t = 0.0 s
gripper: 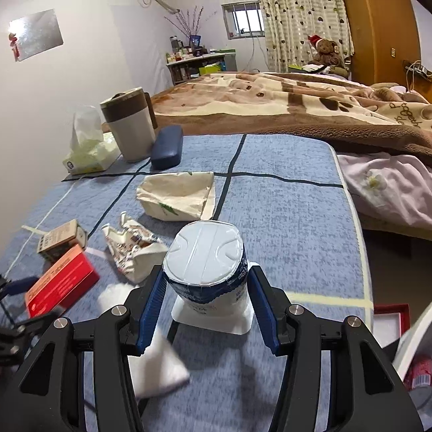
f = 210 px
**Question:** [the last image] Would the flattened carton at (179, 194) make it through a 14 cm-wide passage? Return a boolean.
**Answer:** True

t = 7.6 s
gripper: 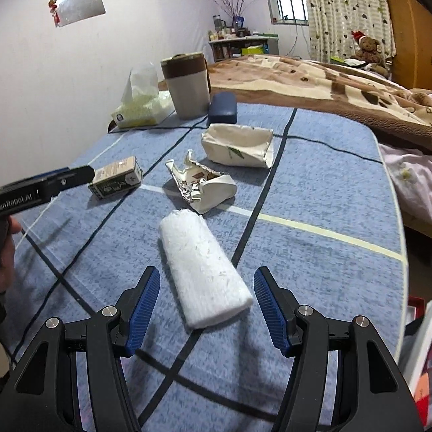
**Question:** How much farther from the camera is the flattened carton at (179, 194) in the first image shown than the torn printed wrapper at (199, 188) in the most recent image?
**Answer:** 6.0 cm

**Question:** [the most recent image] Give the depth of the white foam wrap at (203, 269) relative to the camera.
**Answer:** 14.5 cm

